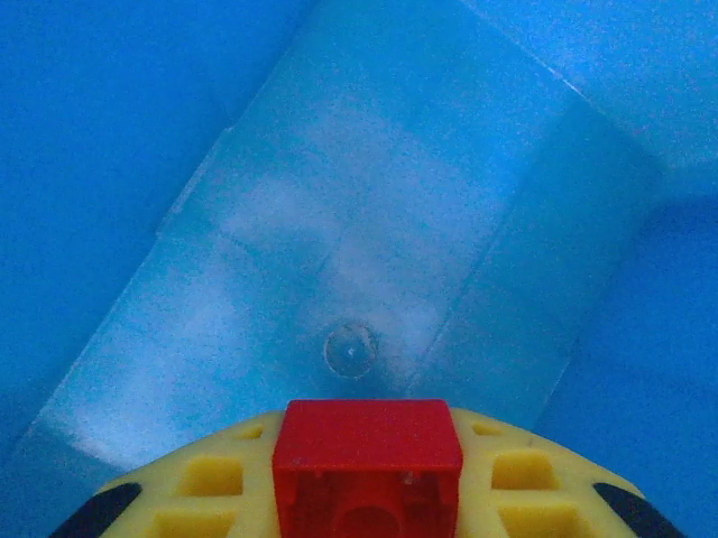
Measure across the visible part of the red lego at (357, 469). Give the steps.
True size ≈ 2.8 cm
Endpoints: (273, 469), (461, 469)
Size in the image = 461 - 273 = 188 px
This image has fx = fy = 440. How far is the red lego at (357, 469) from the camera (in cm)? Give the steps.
Depth = focal length × true size / size in the image = 440 × 2.8 / 188 = 6.6 cm
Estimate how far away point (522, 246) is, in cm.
13.9
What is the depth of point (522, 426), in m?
0.139
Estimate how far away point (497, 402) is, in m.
0.137
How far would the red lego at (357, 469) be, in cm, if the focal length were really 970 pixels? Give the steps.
Depth = focal length × true size / size in the image = 970 × 2.8 / 188 = 14.4 cm
